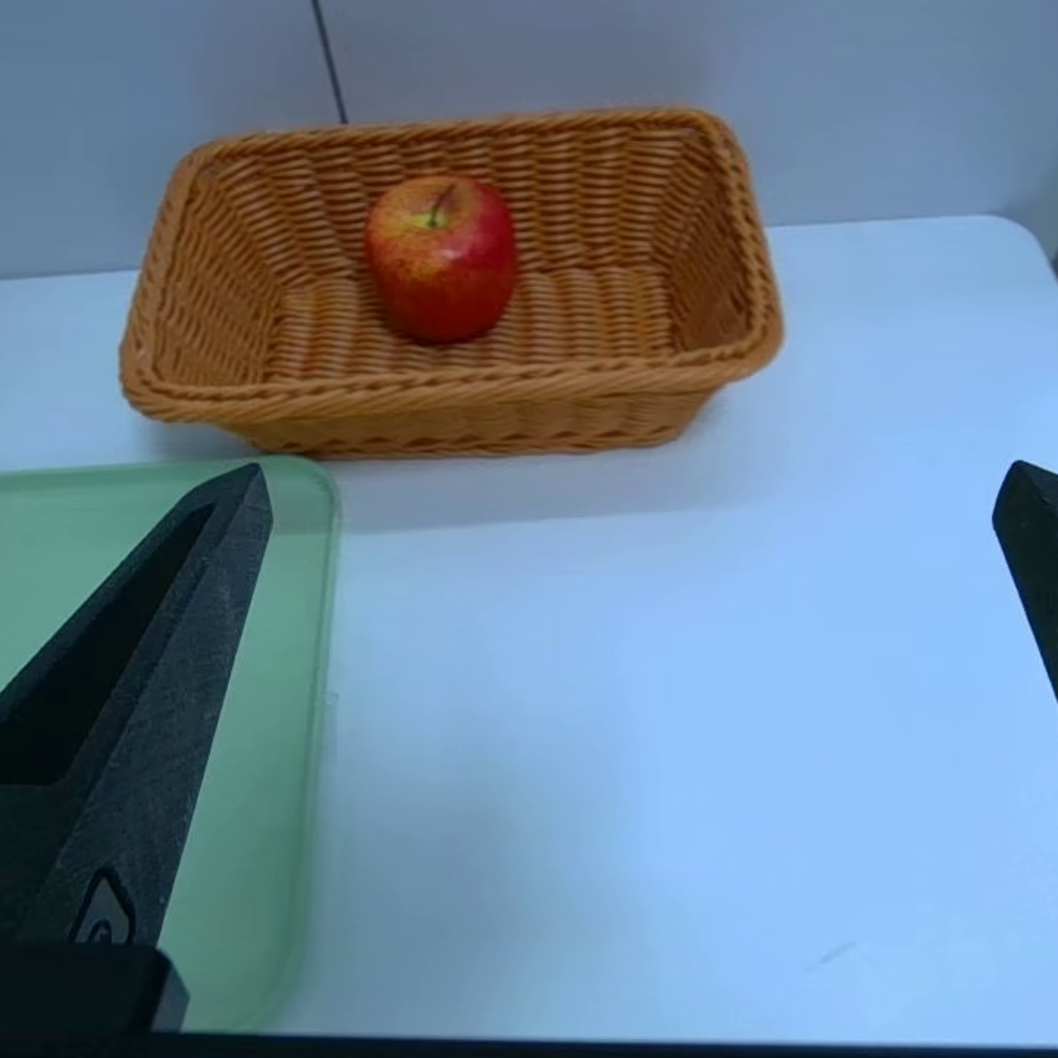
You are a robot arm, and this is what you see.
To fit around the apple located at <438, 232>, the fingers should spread 0.07m.
